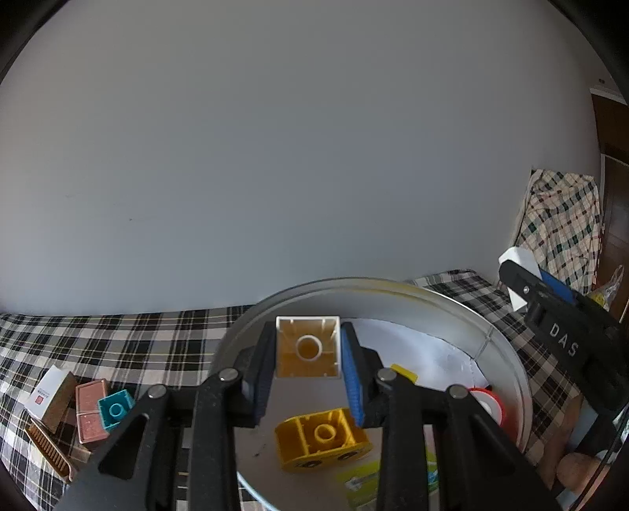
### Next: the yellow brick seen at (322, 438) or the checked cloth seen at (118, 338), which is closer to the camera?
yellow brick

### Next: point (511, 253) or the white toy brick seen at (308, 348), which is closer to the camera?
white toy brick seen at (308, 348)

### Next: point (346, 90) or point (228, 410), which is closer to the camera?
point (228, 410)

### Next: point (295, 89) or point (368, 210), which is closer to the camera?
point (295, 89)

### Next: point (148, 168) or point (146, 301), which is closer to the camera?
point (148, 168)

### The yellow brick seen at (322, 438) and the white toy brick seen at (308, 348): distance? [inches] Digits only.
2.8

